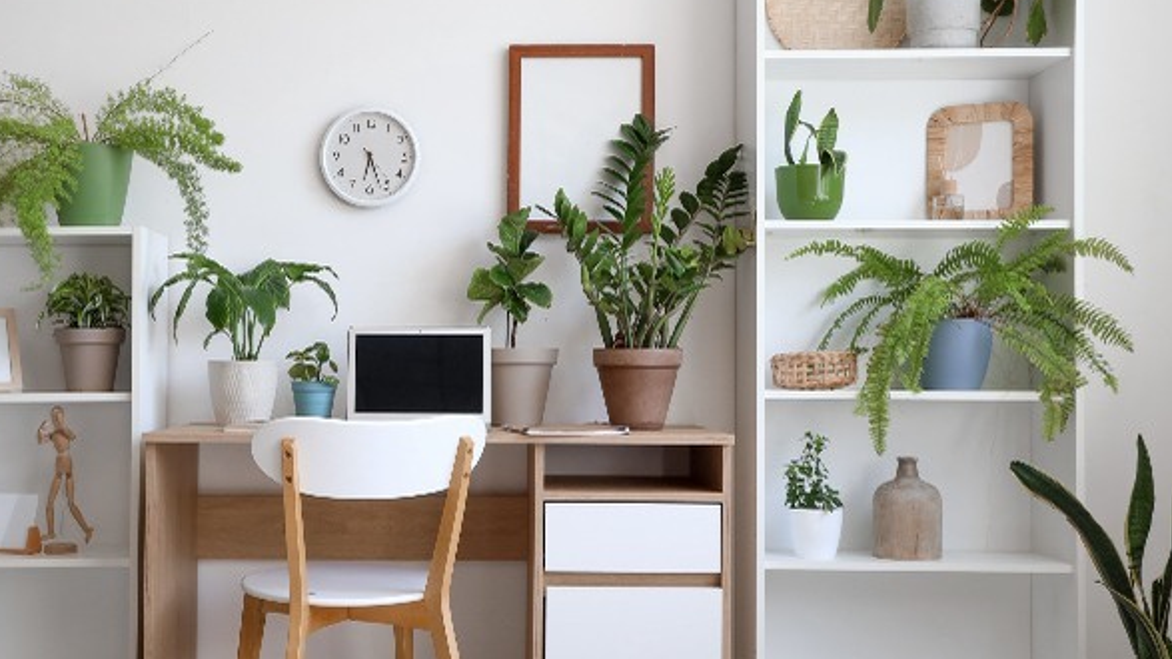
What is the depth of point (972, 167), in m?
3.420
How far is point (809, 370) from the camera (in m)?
3.215
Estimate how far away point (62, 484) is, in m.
3.363
